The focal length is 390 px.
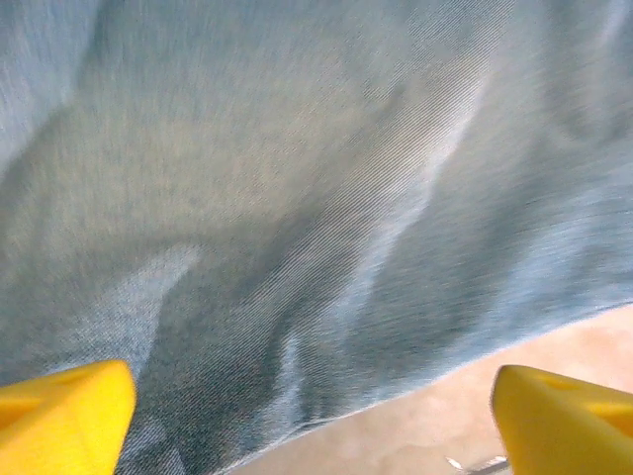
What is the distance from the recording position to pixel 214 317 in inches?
6.02

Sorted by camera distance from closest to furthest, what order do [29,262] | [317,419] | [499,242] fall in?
[29,262]
[317,419]
[499,242]

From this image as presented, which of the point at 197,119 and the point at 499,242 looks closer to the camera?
the point at 197,119

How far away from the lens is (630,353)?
0.199m

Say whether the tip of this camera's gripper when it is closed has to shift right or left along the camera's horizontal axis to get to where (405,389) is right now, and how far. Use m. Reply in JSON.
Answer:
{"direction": "right", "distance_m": 0.041}

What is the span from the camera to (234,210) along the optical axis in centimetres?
15.7

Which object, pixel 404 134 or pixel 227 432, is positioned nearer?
pixel 227 432

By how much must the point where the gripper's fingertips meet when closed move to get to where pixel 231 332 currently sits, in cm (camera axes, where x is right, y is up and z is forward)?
(-3.2, -0.2, 6.0)

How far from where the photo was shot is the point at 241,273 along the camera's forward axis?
0.513 ft

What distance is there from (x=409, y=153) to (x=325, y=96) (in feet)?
0.150

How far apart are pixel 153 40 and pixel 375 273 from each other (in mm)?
132

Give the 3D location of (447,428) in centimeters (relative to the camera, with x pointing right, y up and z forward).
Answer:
(6.2, -8.5, 17.4)

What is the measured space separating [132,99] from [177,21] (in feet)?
0.124

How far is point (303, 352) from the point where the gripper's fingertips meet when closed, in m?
0.067

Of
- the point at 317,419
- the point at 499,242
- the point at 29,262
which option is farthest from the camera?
the point at 499,242

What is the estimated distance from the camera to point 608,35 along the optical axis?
208 millimetres

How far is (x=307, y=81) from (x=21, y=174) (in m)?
0.117

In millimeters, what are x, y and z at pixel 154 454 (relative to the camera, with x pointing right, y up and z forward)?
(-58, -80, 143)

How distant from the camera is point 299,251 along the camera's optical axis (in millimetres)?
162

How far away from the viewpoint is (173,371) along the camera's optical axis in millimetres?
148

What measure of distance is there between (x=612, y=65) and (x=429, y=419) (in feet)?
0.684

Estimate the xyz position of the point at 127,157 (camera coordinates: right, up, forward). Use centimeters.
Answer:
(-7.1, 3.2, 14.9)

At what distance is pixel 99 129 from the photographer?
0.148 metres

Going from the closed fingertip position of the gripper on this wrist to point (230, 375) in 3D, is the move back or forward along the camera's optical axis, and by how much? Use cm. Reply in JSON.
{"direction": "forward", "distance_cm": 5.9}

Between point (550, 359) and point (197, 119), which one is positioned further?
point (550, 359)

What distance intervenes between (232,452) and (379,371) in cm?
6.7

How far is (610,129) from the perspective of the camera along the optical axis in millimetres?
205
